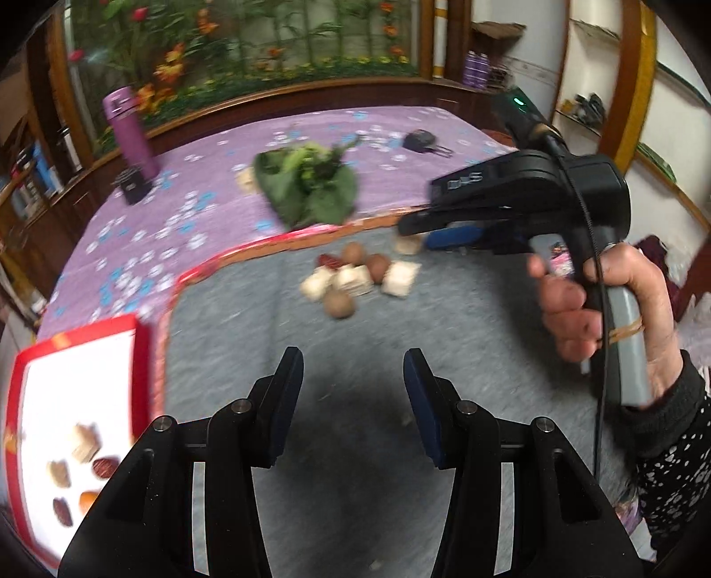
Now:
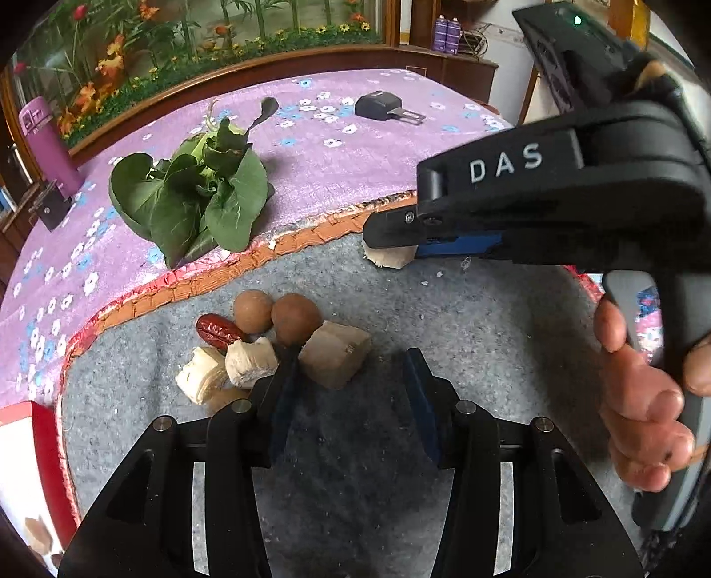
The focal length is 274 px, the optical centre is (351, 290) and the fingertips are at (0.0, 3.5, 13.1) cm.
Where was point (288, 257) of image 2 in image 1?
[369, 231]
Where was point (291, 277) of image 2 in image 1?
[372, 241]
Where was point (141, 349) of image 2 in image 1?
[263, 274]
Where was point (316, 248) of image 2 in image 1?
[385, 228]
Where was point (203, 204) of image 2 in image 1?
[305, 196]
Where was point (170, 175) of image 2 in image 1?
[293, 172]
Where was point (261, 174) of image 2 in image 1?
[355, 181]
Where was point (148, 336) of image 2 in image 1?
[270, 267]
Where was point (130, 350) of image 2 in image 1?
[252, 276]
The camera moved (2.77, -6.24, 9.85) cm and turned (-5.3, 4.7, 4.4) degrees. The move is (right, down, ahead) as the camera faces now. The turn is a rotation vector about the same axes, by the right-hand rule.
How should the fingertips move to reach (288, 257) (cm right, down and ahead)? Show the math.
Match in image 1: (369, 231)
Lens distortion: small
With the camera's turn undone = (369, 231) rotated by (5.3, -4.7, -4.4) degrees = (341, 204)
Disparity in x = 341 - 288 = 53 px
Pixels from centre = 341 - 351 = -10 px
Depth = (focal length * move right - pixels from centre * move ahead) / disparity = (274 * 2.77 - (-10) * 9.85) / 53 = (758.98 - (-98.5)) / 53 = 857.48 / 53 = 16.2 cm
Right of the camera = (x - centre x) * depth / focal length = (288 - 351) * 16.2 / 274 = -3.7 cm
Down from the camera = (y - centre y) * depth / focal length = (257 - 290) * 16.2 / 274 = -2.0 cm
From the fingertips = (right, down, depth) - fingertips = (-3.7, -2.0, 16.2) - (0.0, 3.5, 13.1) = (-3.7, -5.5, 3.1) cm
Between the fingers? no
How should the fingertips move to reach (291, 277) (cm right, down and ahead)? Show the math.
Match in image 1: (372, 241)
Lens distortion: small
With the camera's turn undone = (372, 241) rotated by (5.3, -4.7, -4.4) degrees = (345, 214)
Disparity in y = 214 - 277 = -63 px
Pixels from centre = 214 - 290 = -76 px
Depth = (focal length * move down - pixels from centre * move ahead) / disparity = (274 * (-6.24) - (-76) * 9.85) / (-63) = (-1709.76 - (-748.6)) / (-63) = -961.16 / (-63) = 15.3 cm
Right of the camera = (x - centre x) * depth / focal length = (291 - 351) * 15.3 / 274 = -3.4 cm
Down from the camera = (y - centre y) * depth / focal length = (277 - 290) * 15.3 / 274 = -0.7 cm
From the fingertips = (right, down, depth) - fingertips = (-3.4, -0.7, 15.3) - (0.0, 3.5, 13.1) = (-3.4, -4.2, 2.2) cm
Between the fingers? no
